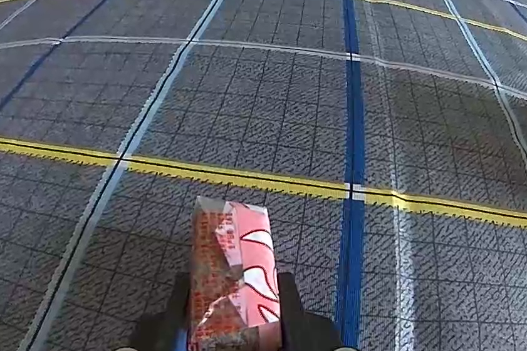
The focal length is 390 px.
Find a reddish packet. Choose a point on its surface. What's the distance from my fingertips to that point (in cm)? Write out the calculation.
Where the fingertips would meet: pixel (235, 288), depth: about 12.9 cm
Reddish packet: pixel (234, 330), depth: about 9.1 cm
Forward = object depth - fingertip depth = 9.1 - 12.9 = -3.8 cm
Right of the fingertips: about -0.1 cm
Down from the fingertips: about 0.0 cm
Distance = sqrt(forward^2 + right^2 + down^2) = sqrt((-3.8)^2 + (-0.1)^2 + 0.0^2) = 3.8 cm
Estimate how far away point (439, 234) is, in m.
0.140
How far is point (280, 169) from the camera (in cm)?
16.5
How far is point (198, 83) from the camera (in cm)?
21.0
